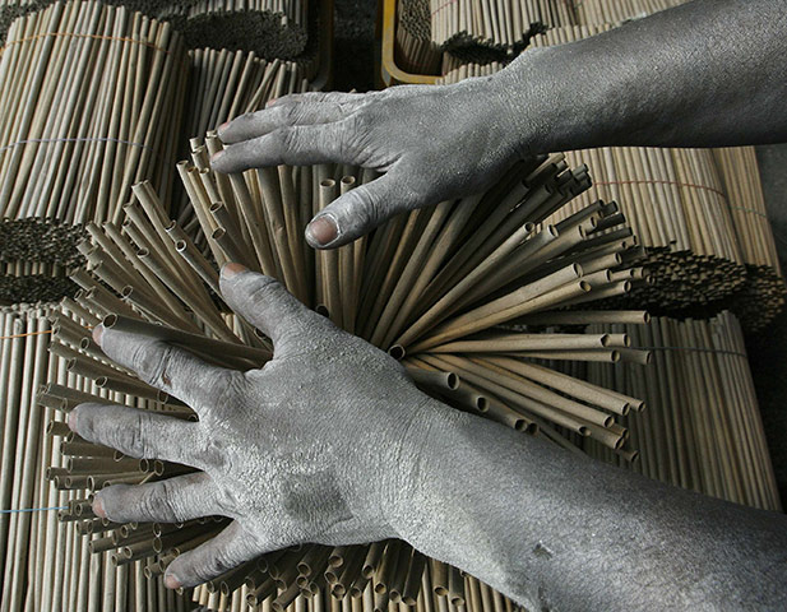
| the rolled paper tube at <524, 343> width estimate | 0.8cm |
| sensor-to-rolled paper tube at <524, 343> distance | 51.1cm |
